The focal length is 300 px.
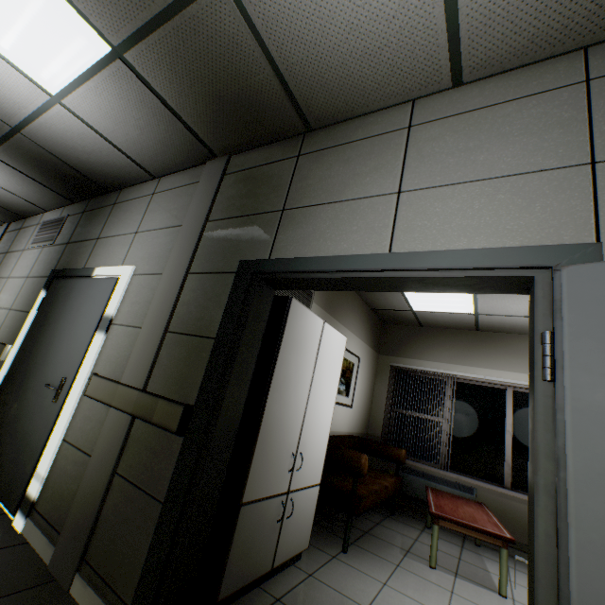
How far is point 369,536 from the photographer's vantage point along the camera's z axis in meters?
3.65

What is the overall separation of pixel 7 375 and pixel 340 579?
400cm

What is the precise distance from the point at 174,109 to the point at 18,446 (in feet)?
10.5

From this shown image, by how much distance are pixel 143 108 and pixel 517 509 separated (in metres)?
6.94

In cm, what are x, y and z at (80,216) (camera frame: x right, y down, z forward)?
(-305, -119, 416)

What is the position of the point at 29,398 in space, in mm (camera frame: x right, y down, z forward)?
(-2615, 920, 2900)

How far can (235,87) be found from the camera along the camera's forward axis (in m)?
2.10

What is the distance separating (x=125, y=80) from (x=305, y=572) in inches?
165

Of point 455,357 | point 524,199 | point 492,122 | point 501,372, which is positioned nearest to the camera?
point 524,199

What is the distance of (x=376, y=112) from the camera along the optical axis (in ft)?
6.73

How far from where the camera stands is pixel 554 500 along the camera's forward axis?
0.98 metres

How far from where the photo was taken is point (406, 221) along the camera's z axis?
5.35 ft

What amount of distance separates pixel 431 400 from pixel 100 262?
19.2 feet

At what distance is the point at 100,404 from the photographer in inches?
93.2

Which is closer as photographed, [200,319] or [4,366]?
[200,319]

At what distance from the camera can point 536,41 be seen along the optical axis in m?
1.50

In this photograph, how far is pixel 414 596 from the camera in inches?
103

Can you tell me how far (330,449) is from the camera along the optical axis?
11.4ft

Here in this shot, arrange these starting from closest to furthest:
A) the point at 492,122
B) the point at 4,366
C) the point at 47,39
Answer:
1. the point at 492,122
2. the point at 47,39
3. the point at 4,366

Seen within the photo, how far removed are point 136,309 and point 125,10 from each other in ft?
6.58

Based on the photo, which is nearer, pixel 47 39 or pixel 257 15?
pixel 257 15

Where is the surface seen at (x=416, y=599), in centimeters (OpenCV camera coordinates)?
(97, 253, 257)

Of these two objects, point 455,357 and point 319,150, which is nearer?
point 319,150
